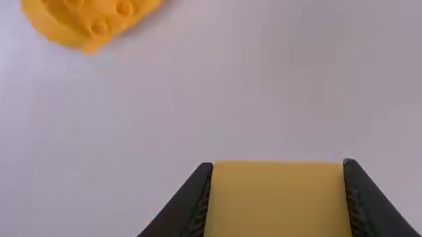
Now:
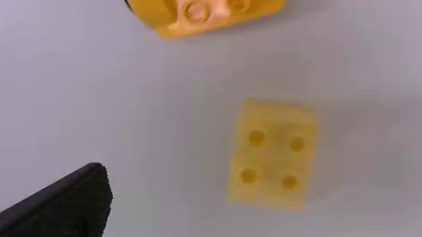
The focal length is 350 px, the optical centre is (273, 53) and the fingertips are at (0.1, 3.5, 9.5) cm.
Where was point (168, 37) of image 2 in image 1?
[93, 51]
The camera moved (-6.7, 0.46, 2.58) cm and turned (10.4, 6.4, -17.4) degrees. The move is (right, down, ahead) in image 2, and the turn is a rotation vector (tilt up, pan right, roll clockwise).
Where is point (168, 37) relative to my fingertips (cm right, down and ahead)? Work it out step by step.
In image 1: (93, 51)
Lens distortion: small
With the camera's turn undone = (93, 51) rotated by (-10.4, -6.4, 17.4) degrees = (40, 52)
Parallax in x = 40 - 168 = -128 px
Pixels from centre = 40 - 273 = -233 px
Depth = (focal length × move right - pixels from centre × move ahead) / parallax = (350 × (-6.7) - (-233) × 2.58) / (-128) = (-2345 - (-601.14)) / (-128) = -1743.86 / (-128) = 13.6 cm
Right of the camera = (x - centre x) × depth / focal length = (168 - 273) × 13.6 / 350 = -4.1 cm
Down from the camera = (y - centre y) × depth / focal length = (37 - 53) × 13.6 / 350 = -0.6 cm
Offset = (right, down, depth) - fingertips = (-4.1, -0.6, 13.6) - (0.1, 3.5, 9.5) = (-4.2, -4.1, 4.1) cm
Would closing now pinch that exact spot? no
